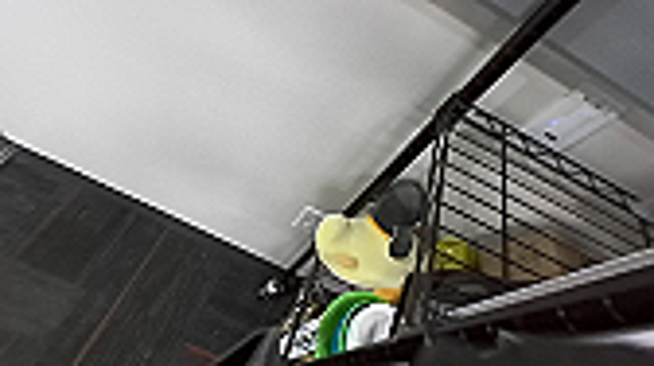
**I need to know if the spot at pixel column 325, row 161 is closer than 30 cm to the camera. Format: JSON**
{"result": false}

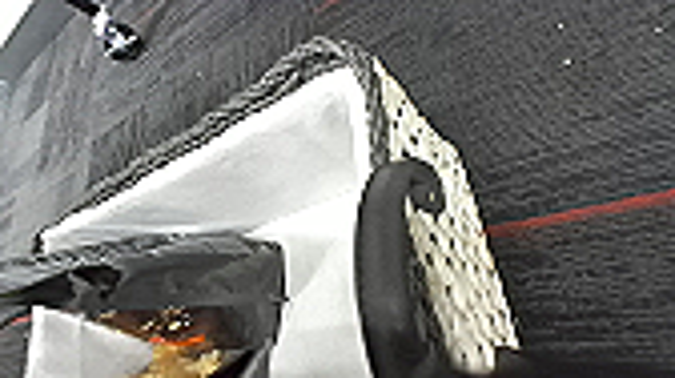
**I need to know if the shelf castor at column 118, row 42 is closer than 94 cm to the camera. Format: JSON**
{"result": true}

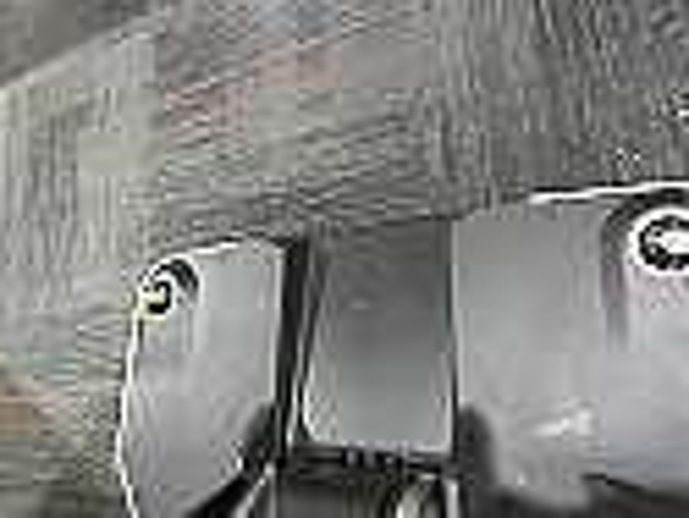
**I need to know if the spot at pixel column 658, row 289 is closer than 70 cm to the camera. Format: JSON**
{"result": true}

